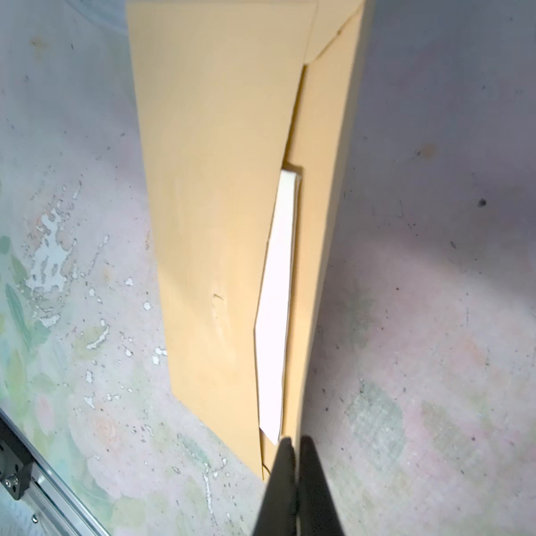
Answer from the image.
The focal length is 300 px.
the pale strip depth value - 119 millimetres
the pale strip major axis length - 117 millimetres
